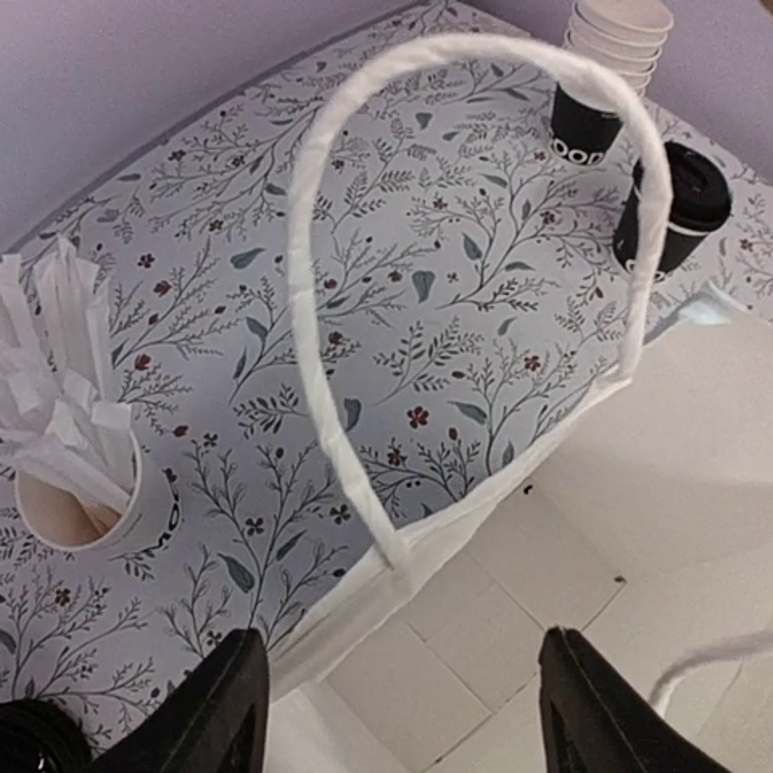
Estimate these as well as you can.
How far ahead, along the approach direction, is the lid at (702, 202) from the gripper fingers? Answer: It's 33.4 centimetres.
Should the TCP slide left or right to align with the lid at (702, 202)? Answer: Easy: right.
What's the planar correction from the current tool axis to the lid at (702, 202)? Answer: It's 23.3 centimetres to the right and 5.2 centimetres up in the gripper's frame.
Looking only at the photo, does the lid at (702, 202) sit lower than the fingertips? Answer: No.
